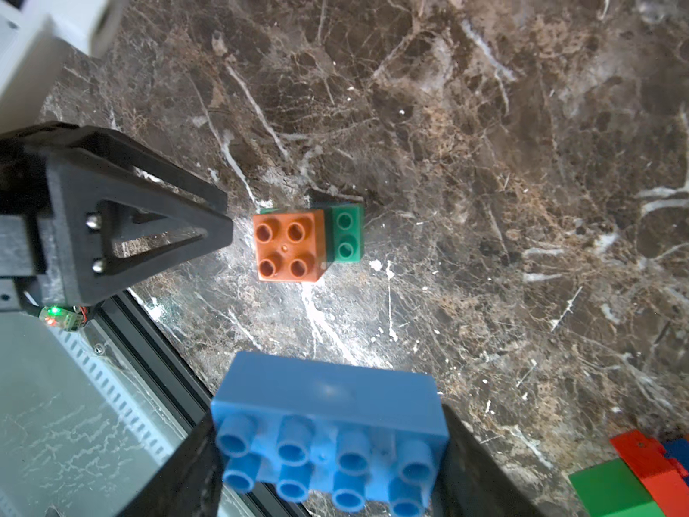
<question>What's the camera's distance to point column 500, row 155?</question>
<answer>20.0 centimeters.</answer>
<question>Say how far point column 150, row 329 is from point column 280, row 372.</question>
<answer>28.3 centimeters.</answer>
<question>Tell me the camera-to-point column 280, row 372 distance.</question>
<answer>8.7 centimeters.</answer>
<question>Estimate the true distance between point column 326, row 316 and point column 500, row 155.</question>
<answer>17.2 centimeters.</answer>
